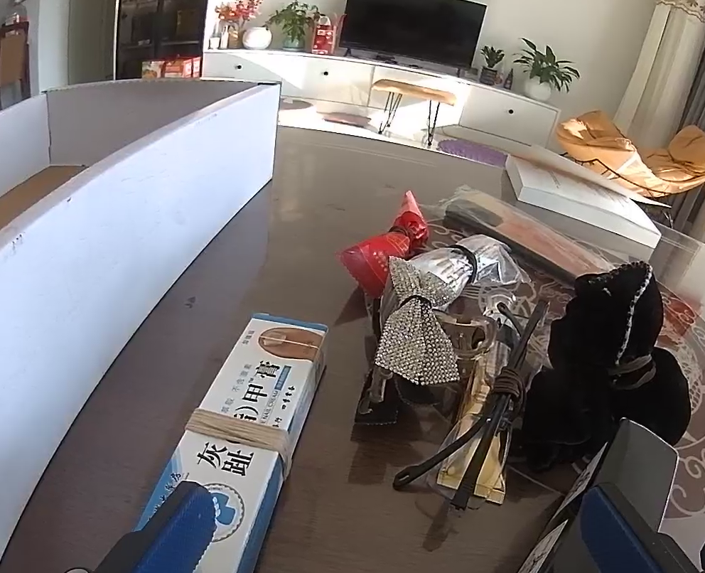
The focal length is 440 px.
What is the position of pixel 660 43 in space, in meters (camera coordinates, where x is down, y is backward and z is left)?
(-1.679, -1.969, -1.862)

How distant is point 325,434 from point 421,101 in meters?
2.711

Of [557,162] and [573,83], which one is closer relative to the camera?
[557,162]

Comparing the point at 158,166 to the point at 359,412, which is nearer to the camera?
the point at 359,412

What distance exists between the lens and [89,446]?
17.3cm

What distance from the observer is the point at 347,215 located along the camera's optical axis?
0.391 meters

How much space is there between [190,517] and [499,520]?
0.461 ft

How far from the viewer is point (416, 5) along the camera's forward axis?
2421mm

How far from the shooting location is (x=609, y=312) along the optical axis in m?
0.186

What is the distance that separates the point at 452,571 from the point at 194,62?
3.171 m

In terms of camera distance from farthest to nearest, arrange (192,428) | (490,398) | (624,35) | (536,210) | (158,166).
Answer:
(624,35), (536,210), (158,166), (490,398), (192,428)

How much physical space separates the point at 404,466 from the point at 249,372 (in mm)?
84

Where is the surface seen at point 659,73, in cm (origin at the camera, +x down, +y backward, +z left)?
(-145.7, -202.3, -184.4)

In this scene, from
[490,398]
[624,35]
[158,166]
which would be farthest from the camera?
[624,35]

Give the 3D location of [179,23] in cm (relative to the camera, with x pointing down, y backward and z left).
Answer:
(-195.3, -259.5, 127.2)

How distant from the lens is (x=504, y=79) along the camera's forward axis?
2585 millimetres

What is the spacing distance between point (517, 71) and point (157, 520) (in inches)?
121.70

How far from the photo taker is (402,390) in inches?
8.00

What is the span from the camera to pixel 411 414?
0.705 ft

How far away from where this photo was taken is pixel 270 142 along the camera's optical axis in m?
0.405

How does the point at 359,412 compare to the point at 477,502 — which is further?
the point at 359,412

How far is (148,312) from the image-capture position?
0.251 metres

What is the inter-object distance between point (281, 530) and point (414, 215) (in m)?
0.256
